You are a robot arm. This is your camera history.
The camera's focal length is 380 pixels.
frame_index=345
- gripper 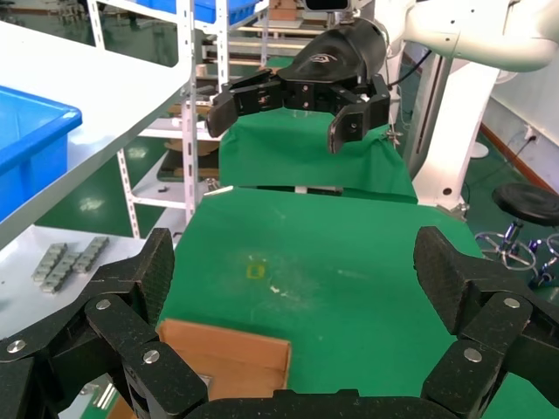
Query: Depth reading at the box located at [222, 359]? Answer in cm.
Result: 51.4
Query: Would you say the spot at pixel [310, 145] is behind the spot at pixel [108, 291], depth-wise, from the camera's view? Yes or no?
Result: Yes.
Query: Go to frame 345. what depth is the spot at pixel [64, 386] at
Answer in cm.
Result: 9.6
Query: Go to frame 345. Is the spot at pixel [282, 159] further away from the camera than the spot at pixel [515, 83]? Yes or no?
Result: No.
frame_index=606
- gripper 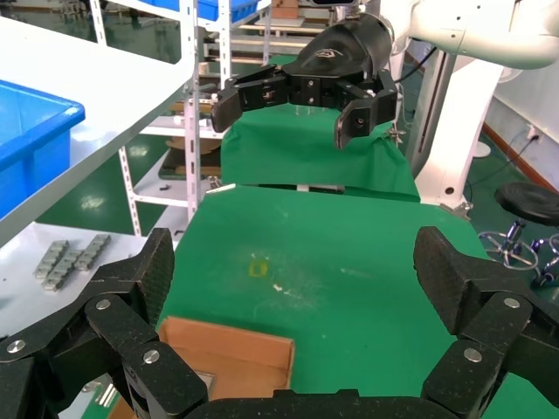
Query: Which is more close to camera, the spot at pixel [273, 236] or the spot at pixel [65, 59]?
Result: spot at pixel [65, 59]
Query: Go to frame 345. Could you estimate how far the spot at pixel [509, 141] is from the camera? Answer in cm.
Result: 306.5
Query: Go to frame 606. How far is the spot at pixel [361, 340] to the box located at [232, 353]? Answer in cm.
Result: 19.0
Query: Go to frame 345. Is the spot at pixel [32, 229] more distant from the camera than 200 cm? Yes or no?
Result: No.
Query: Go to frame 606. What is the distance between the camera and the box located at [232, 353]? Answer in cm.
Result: 50.7
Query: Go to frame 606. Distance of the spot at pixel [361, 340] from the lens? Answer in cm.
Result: 55.9
